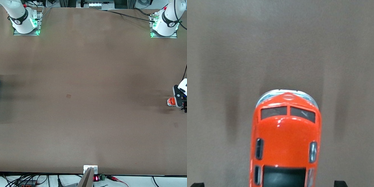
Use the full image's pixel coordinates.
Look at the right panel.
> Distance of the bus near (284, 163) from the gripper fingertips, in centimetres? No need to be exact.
about 4 cm
